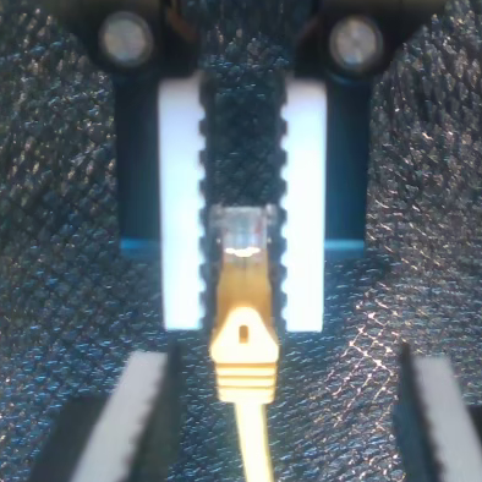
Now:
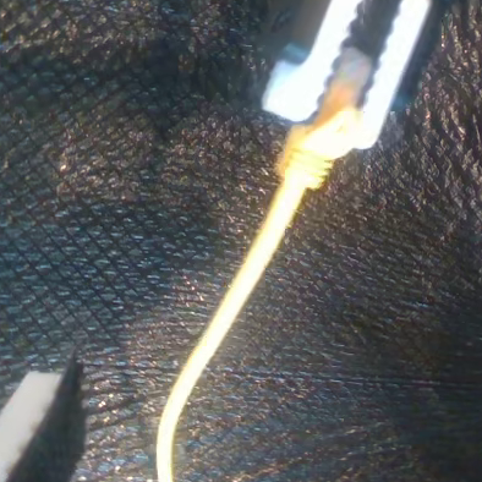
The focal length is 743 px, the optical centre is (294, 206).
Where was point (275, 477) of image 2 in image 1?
out of view
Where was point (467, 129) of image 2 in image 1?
out of view
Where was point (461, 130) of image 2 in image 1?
out of view
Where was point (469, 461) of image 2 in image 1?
out of view
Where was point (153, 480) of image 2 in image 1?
out of view
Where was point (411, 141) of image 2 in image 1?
out of view
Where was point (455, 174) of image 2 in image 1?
out of view
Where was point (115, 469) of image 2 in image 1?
out of view
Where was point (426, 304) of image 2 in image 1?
out of view
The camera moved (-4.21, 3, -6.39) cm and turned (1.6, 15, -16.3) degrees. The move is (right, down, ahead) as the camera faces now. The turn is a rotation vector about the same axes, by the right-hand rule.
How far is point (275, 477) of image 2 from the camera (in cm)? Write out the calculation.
In image 1: out of view, so can't triangulate
Depth ≈ 45.8 cm
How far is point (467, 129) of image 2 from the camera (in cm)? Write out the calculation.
In image 1: out of view, so can't triangulate
Depth ≈ 50.6 cm
